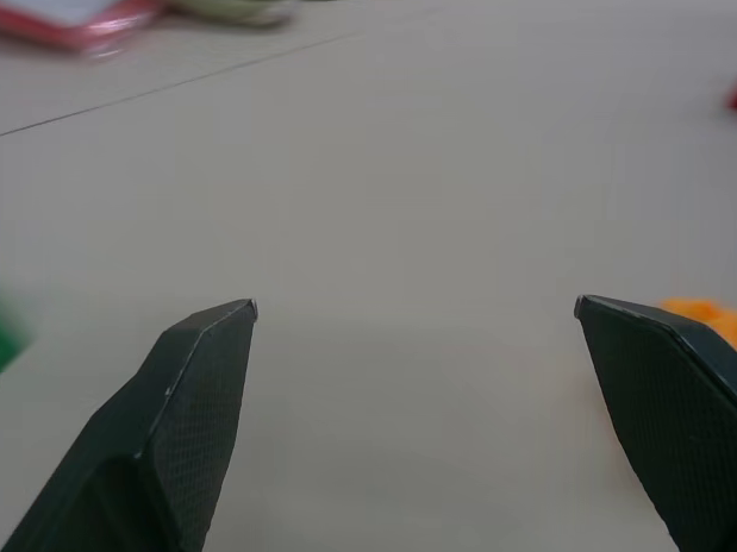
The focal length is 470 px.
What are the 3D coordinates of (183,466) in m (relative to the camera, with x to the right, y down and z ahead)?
(-0.025, 0.026, 0.063)

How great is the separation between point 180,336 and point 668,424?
7.6 centimetres

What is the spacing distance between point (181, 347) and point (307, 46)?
0.973ft

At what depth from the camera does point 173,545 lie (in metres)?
0.061

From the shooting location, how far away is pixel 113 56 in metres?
0.293

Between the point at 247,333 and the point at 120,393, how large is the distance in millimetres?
34

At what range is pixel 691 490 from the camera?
6.5cm

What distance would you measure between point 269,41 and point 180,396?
0.314 m

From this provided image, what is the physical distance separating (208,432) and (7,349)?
113 mm

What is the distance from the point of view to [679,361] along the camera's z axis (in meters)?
0.069

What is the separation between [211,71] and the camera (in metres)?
0.283

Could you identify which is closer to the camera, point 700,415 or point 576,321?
point 700,415

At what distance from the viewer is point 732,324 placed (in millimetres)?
137

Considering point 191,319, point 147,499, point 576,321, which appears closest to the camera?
point 147,499

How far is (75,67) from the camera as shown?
0.281 m

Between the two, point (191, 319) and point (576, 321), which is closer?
point (191, 319)

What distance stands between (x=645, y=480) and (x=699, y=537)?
1.2 cm

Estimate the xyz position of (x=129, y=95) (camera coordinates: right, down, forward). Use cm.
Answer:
(-13.3, -10.1, 25.9)

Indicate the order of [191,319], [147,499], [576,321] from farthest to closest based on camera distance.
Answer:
[576,321] > [191,319] > [147,499]

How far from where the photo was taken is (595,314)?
9.3 centimetres

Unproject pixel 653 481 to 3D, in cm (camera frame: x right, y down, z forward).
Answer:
(4.5, 3.2, 7.3)

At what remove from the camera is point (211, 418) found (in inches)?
2.86

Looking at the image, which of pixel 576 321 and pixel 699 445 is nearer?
pixel 699 445
